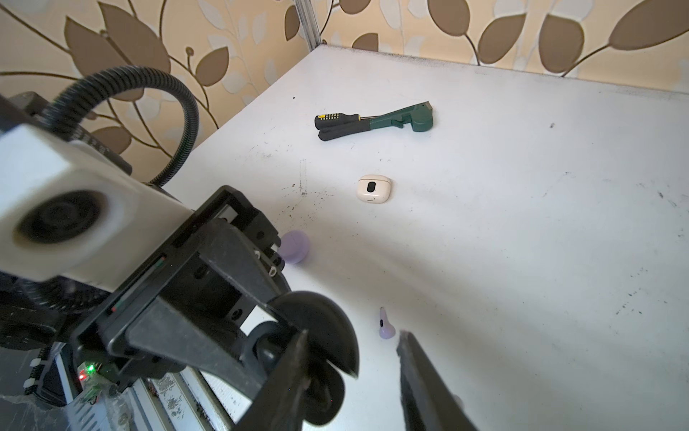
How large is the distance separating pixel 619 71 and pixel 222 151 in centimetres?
78.4

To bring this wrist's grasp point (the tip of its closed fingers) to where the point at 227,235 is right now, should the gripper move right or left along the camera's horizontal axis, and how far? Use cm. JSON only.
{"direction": "left", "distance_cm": 6.6}

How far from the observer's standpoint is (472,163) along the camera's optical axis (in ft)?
1.277

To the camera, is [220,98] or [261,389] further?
[220,98]

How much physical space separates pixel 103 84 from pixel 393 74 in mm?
581

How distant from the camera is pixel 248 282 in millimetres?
119

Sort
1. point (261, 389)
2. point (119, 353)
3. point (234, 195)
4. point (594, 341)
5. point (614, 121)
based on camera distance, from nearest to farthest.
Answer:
point (261, 389) → point (119, 353) → point (234, 195) → point (594, 341) → point (614, 121)

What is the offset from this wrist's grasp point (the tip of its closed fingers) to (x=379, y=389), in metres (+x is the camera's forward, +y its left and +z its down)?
(0.160, -0.029, 0.128)

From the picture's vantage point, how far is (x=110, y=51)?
45.9 cm

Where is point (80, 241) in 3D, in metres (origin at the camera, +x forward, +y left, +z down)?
(0.081, 0.091, 0.010)

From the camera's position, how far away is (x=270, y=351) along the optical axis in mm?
104

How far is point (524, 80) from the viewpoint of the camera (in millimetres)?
474

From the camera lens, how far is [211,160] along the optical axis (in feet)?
1.755

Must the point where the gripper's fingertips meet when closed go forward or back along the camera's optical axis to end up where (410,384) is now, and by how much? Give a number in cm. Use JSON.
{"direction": "back", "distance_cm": 1.8}

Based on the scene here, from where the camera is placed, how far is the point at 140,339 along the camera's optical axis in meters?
0.108

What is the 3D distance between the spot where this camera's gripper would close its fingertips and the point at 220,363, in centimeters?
5.8

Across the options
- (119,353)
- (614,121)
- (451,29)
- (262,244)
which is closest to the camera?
(119,353)

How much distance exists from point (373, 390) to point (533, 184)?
1.091ft

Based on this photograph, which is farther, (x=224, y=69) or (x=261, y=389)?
(x=224, y=69)

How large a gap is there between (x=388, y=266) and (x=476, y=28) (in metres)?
0.516

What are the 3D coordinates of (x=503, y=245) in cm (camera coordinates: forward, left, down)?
(31.0, -19.2, 4.5)

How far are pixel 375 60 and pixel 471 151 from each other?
383 mm

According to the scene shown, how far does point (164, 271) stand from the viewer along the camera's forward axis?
12.3 cm

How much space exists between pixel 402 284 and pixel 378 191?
13.1cm

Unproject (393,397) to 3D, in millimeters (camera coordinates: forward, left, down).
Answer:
(249, -41, 182)

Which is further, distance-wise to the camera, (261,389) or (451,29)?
(451,29)

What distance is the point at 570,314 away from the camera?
10.11 inches
